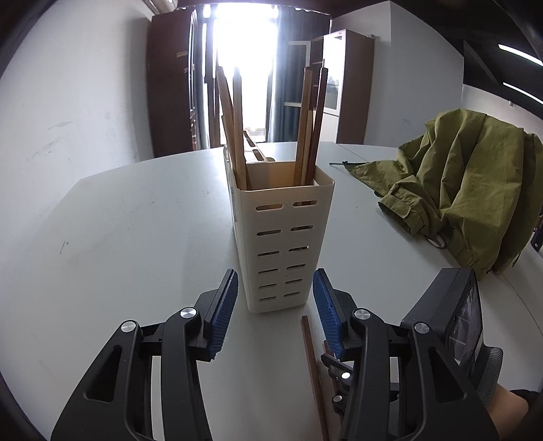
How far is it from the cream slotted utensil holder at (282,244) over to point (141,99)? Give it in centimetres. Approximately 205.0 cm.
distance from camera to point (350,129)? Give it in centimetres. Approximately 211.0 cm.
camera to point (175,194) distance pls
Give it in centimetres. Close to 46.5 cm.
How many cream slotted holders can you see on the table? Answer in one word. One
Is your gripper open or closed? It is open.
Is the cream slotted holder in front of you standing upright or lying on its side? The cream slotted holder is standing upright.
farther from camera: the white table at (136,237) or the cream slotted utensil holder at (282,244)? I think the white table.
